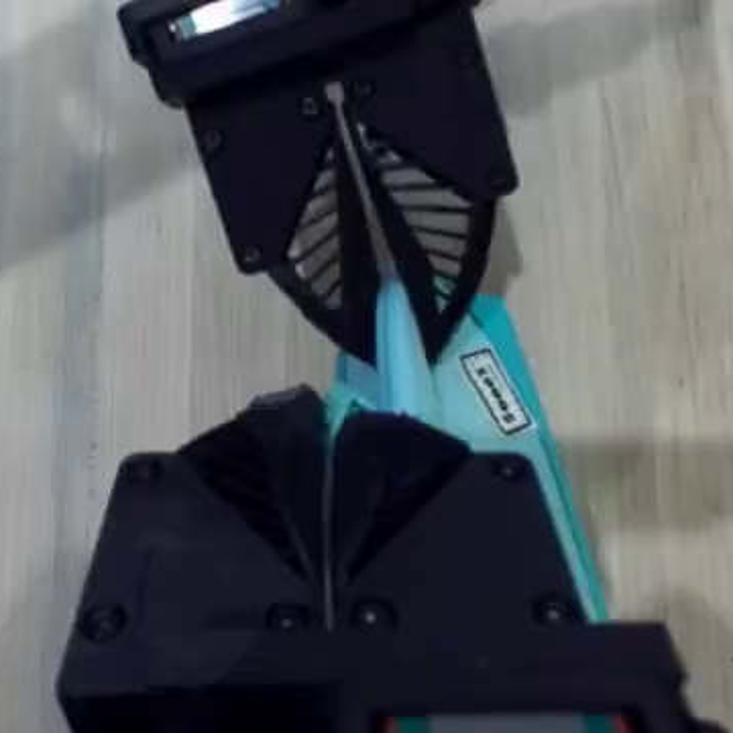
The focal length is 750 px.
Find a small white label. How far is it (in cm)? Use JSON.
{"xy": [481, 365], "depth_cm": 26.6}
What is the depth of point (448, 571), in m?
0.119
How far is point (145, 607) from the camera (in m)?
0.113
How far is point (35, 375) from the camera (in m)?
0.354
